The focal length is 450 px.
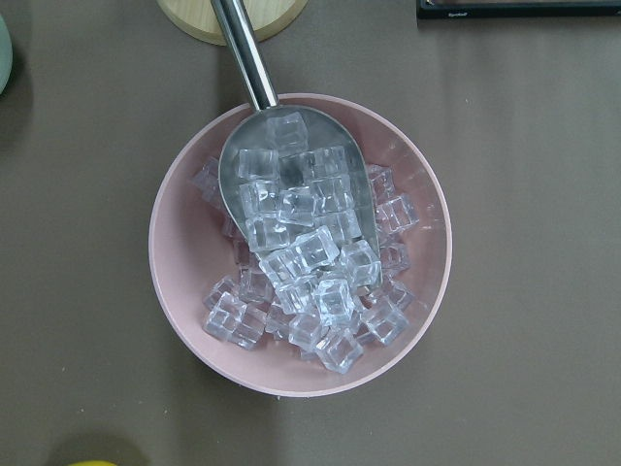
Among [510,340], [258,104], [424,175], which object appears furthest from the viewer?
[510,340]

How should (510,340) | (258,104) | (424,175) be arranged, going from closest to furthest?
1. (258,104)
2. (424,175)
3. (510,340)

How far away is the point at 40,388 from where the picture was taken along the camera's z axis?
0.392m

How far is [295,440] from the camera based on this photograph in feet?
1.264

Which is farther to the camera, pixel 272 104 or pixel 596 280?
pixel 596 280

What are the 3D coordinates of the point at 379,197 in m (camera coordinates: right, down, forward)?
(0.053, -0.026, 0.347)

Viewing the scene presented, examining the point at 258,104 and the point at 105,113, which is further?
the point at 105,113

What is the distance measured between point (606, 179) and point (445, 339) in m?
0.197

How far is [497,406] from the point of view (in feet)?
1.255

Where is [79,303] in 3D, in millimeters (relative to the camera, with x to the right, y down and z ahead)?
(-205, 63, 395)

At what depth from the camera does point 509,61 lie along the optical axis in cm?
39.4

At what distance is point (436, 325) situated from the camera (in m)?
0.387

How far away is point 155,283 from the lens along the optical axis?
296mm

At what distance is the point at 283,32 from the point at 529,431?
1.336ft

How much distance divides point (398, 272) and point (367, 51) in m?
0.198

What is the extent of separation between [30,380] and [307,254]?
28.4 centimetres

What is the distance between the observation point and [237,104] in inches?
15.71

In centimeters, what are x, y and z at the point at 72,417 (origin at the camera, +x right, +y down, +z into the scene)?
(-20.9, 16.3, 39.1)

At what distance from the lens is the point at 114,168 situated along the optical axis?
39.9cm

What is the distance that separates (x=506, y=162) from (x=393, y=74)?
0.126m

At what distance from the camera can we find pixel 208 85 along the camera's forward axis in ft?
1.312

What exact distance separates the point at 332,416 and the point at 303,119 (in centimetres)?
25.1
